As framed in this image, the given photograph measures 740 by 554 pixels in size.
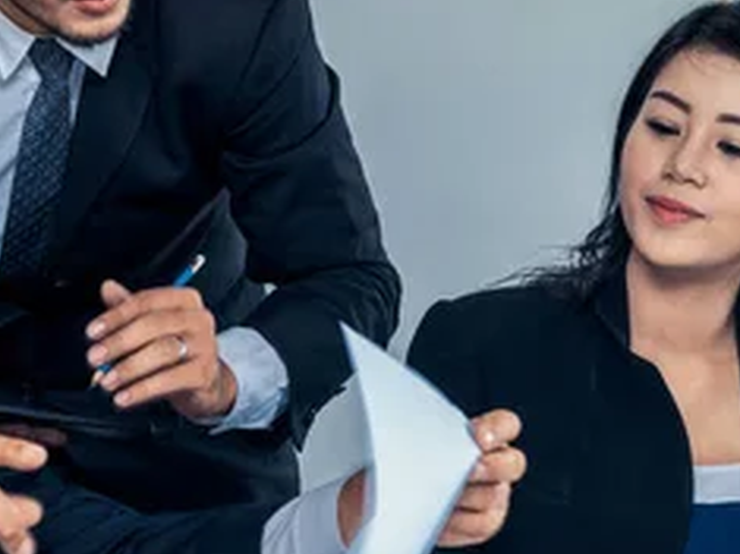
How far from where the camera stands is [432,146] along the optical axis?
504 centimetres

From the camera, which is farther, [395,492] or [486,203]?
[486,203]

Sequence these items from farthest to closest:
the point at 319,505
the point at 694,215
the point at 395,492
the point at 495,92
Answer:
the point at 495,92 > the point at 694,215 > the point at 319,505 > the point at 395,492

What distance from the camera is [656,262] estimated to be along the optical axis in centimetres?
328

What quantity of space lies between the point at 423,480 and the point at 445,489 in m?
0.03

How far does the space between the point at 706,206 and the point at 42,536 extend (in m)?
0.90

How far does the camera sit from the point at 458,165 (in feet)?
16.6

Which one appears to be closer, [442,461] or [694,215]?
[442,461]

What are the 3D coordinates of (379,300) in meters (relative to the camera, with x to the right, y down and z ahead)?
(0.01, 0.03, 3.37)

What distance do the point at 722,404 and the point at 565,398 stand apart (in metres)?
0.19

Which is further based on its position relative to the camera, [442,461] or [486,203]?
[486,203]

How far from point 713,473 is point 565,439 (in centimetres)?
17

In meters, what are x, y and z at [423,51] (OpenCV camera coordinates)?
(0.10, -0.40, 5.03)

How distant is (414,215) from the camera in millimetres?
5021

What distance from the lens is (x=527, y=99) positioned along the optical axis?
5.12 metres

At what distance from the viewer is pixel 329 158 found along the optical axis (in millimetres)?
3340

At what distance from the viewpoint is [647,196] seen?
129 inches

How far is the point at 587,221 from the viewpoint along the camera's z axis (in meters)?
5.17

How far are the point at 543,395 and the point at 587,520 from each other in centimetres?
16

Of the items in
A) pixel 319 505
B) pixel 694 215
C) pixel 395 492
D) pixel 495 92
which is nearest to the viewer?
pixel 395 492

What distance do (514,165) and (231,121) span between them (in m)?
1.86

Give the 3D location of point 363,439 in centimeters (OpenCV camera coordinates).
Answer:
(0, 12, 210)

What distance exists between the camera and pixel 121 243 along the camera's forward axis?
334 centimetres
